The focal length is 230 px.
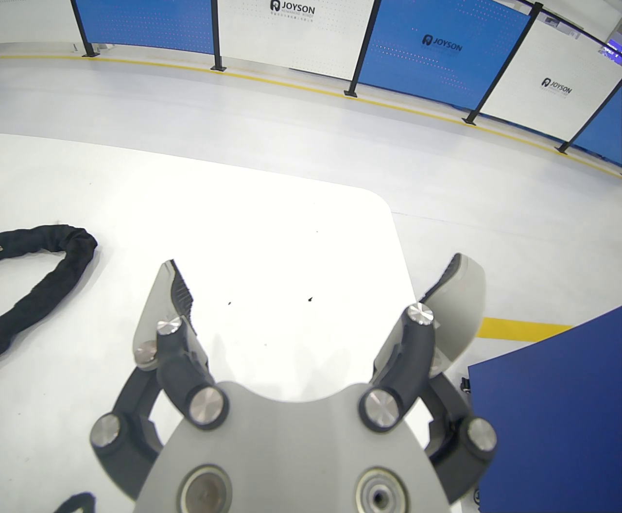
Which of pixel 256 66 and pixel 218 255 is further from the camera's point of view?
pixel 256 66

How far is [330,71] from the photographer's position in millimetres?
2301

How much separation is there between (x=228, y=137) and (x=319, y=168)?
0.675 metres

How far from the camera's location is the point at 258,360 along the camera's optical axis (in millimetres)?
230

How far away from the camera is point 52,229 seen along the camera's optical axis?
10.05 inches

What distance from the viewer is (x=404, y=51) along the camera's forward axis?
208.6 centimetres

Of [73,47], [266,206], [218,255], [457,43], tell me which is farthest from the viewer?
[73,47]

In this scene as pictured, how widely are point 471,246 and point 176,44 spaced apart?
10.448 ft

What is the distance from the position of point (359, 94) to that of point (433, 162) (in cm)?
122.9

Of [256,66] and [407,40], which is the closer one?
[407,40]

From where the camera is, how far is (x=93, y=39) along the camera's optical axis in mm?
2237

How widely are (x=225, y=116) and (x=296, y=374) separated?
2.004 meters

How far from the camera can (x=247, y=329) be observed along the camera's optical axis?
24.7cm

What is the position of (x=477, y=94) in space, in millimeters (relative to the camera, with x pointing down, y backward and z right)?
(-1679, -2286, 1963)

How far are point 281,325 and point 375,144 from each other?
76.85 inches

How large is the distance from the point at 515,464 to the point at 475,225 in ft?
4.241

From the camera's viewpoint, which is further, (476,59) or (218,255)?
(476,59)

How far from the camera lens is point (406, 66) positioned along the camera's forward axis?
218.3cm

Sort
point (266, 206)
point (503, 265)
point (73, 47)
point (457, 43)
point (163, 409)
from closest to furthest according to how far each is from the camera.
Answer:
point (163, 409) < point (266, 206) < point (503, 265) < point (457, 43) < point (73, 47)

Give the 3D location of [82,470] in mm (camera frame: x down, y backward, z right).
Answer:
(170, -161, -163)

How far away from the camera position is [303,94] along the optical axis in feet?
7.304

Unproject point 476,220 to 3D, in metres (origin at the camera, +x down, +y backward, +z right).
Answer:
(-0.192, -1.454, 1.191)

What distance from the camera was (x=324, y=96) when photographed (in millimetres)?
2255
